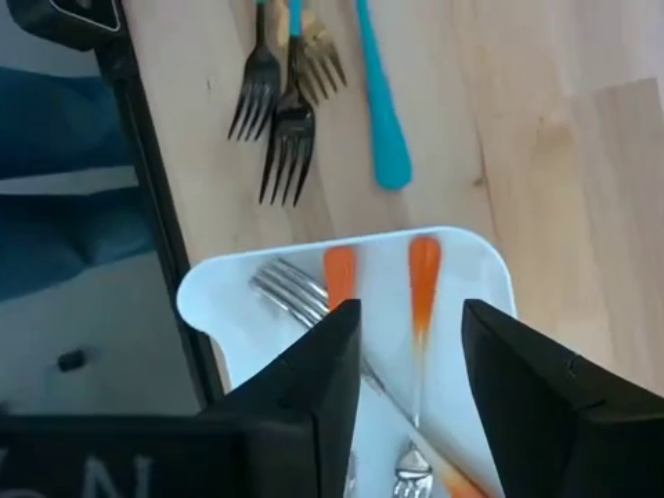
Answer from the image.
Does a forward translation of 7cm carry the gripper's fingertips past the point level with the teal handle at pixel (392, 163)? No
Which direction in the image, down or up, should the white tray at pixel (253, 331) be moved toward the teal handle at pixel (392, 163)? up
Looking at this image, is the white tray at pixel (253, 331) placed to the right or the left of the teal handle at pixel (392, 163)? left
